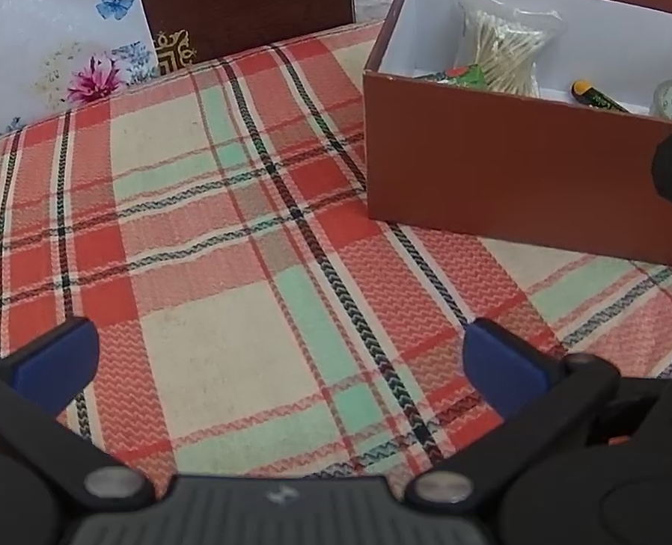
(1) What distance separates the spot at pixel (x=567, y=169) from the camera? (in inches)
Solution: Depth: 10.4 in.
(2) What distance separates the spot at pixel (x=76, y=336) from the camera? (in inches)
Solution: Depth: 4.6 in.
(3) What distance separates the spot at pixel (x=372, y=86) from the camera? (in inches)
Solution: Depth: 10.2 in.
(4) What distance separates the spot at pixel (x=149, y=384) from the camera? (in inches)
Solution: Depth: 10.6 in.
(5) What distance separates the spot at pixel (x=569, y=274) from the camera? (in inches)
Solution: Depth: 12.0 in.
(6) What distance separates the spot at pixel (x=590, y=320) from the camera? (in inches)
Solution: Depth: 11.1 in.
